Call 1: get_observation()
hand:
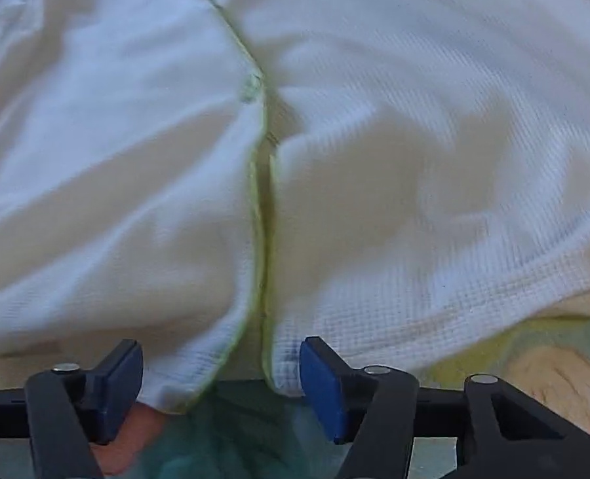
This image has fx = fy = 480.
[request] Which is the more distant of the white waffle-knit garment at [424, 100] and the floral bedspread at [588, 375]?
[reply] the white waffle-knit garment
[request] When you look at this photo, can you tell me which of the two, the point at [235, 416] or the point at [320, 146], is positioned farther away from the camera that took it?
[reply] the point at [320, 146]
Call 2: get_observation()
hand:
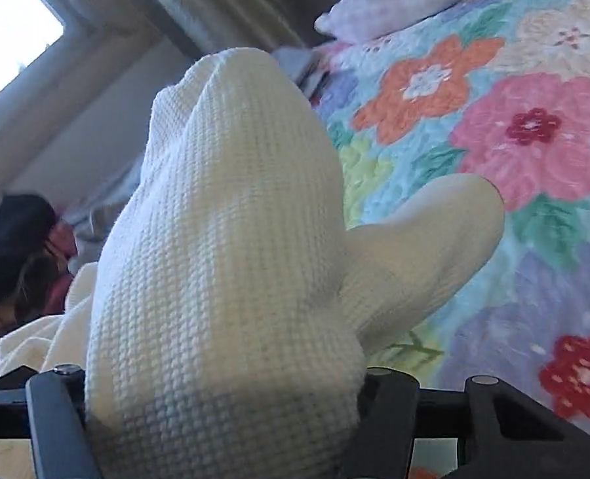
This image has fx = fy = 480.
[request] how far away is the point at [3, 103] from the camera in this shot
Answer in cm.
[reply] ~104.7cm
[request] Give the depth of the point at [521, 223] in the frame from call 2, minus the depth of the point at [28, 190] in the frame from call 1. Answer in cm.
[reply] 5.0cm
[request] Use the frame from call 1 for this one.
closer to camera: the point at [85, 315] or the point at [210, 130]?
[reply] the point at [85, 315]
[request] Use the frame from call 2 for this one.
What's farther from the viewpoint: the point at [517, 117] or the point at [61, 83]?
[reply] the point at [61, 83]
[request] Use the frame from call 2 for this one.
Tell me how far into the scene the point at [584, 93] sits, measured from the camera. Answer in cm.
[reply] ~33.1cm
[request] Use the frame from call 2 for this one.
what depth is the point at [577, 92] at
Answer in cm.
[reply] ~33.8cm
